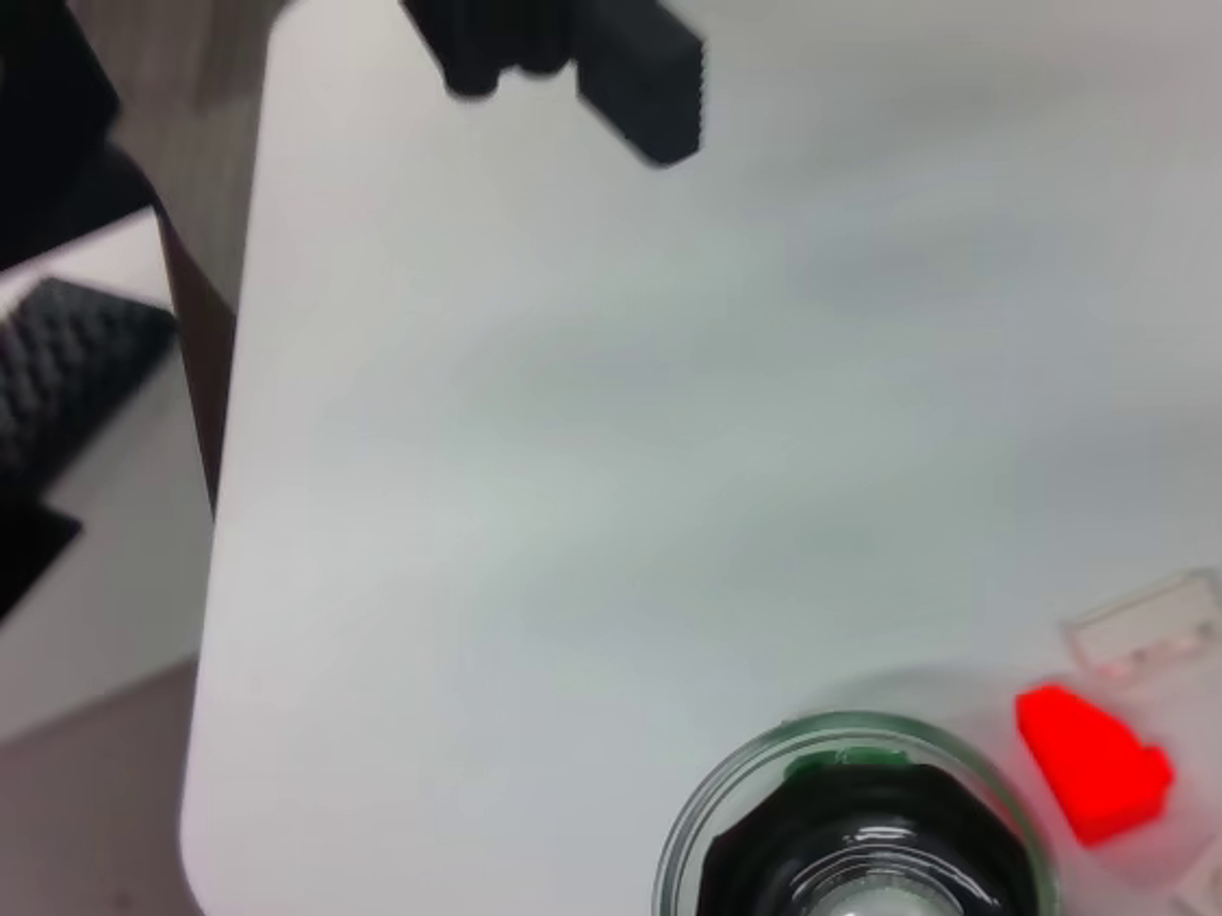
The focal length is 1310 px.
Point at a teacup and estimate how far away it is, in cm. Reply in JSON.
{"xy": [858, 901], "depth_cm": 29.1}
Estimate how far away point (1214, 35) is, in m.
0.414
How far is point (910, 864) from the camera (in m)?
0.290
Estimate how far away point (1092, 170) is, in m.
0.396
